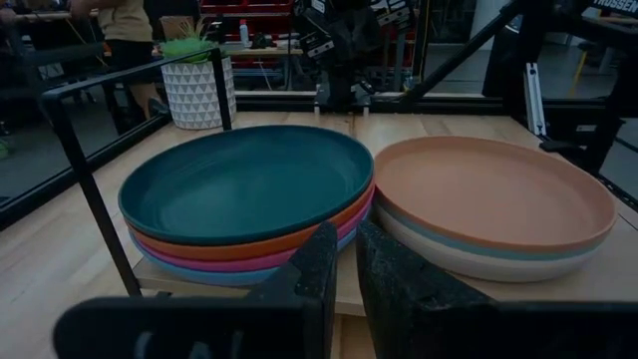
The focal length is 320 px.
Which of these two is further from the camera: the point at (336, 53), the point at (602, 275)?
The point at (336, 53)

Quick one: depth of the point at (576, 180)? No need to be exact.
28 cm

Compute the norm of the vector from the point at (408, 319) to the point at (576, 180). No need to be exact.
30 cm

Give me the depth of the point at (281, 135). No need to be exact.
35 cm

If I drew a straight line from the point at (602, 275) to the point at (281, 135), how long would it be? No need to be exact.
30 cm

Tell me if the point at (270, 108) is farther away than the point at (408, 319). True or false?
True

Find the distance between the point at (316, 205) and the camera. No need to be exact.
27 cm

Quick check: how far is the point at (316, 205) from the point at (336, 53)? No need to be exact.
35 cm

